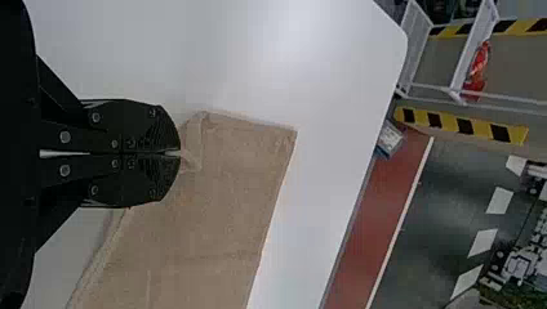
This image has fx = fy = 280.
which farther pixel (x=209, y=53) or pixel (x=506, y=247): Pixel (x=506, y=247).
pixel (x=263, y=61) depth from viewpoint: 0.4 m.
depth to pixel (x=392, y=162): 2.5 m.
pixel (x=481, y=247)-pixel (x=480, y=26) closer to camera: Pixel (x=480, y=26).
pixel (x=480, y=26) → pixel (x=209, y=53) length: 1.8 m.
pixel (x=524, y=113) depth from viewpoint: 1.5 m.
